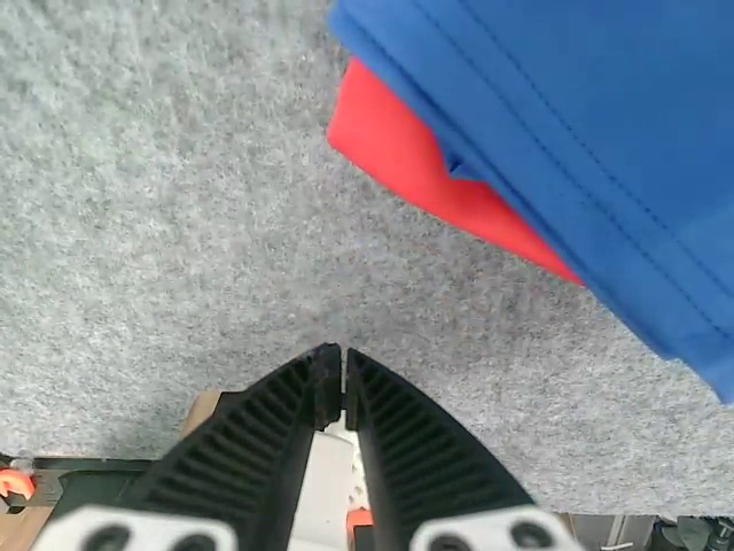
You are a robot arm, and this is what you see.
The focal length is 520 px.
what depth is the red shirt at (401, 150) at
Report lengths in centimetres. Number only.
14.1
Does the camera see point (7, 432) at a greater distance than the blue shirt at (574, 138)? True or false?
true
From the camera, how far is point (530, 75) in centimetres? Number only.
11.2
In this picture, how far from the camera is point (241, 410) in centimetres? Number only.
10.4
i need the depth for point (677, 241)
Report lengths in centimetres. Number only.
12.0
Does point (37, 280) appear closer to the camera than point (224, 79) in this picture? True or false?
false
